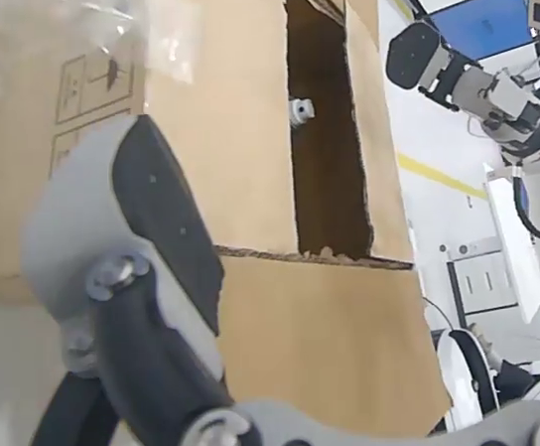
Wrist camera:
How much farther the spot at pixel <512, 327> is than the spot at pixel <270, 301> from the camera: 2511 mm.
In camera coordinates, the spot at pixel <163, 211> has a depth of 106 mm.
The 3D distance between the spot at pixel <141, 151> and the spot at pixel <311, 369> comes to 192 mm.
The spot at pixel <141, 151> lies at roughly 109 mm from the camera.
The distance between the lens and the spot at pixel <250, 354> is 235 mm.
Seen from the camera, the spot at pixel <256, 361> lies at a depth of 237 mm.
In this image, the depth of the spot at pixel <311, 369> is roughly 269 mm.
